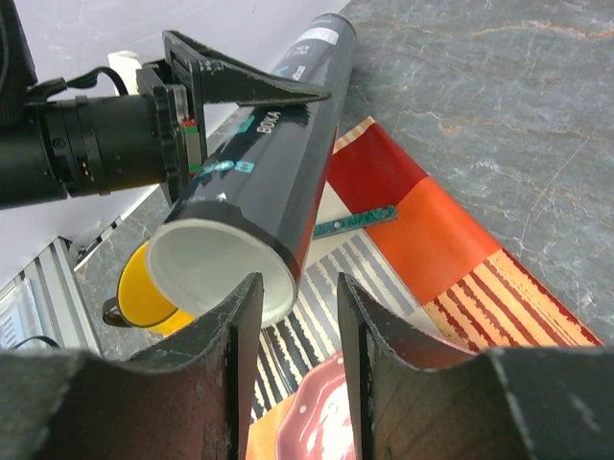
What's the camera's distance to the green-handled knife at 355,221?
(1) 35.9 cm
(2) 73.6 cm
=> 1
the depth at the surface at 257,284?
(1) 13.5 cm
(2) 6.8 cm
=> 1
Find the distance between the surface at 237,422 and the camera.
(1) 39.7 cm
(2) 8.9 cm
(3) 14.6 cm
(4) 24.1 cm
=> 2
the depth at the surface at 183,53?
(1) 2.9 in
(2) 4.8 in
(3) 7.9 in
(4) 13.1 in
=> 3
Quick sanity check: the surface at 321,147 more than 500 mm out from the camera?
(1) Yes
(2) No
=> 2
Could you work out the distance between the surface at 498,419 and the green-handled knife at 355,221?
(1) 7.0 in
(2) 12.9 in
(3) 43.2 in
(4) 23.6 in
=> 2
